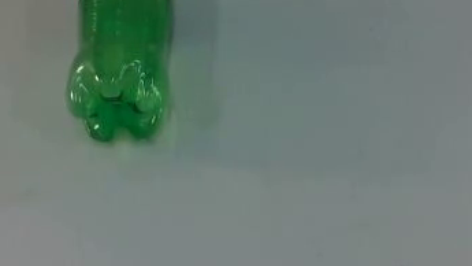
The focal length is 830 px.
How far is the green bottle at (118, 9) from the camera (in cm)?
53.2
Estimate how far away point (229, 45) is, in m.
0.58
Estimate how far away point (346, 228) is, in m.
0.47
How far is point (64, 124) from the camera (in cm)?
53.3
